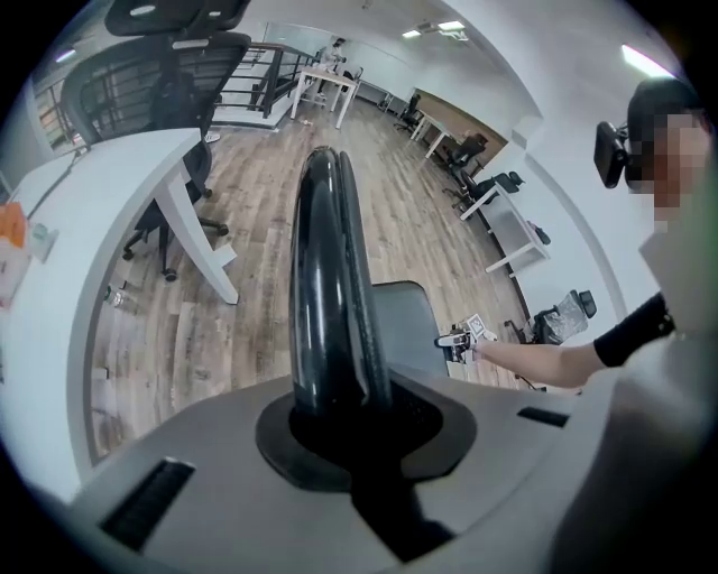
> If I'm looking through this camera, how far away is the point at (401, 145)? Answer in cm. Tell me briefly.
The point at (401, 145) lies at roughly 286 cm from the camera.
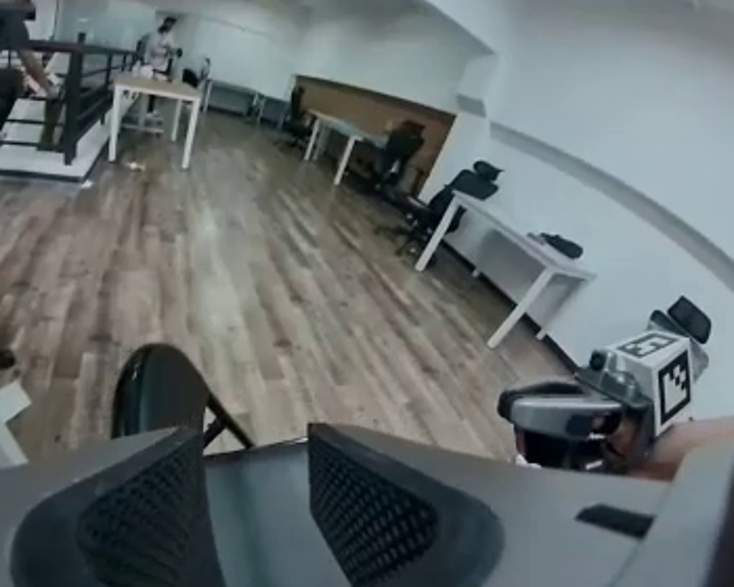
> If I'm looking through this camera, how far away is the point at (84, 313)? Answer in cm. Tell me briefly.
The point at (84, 313) lies at roughly 93 cm from the camera.
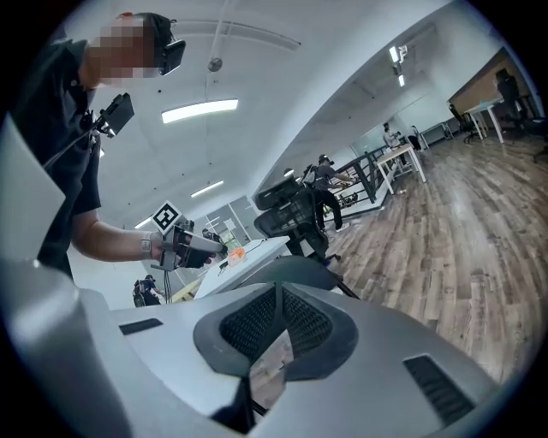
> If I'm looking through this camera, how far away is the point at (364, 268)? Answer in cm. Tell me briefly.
The point at (364, 268) lies at roughly 108 cm from the camera.
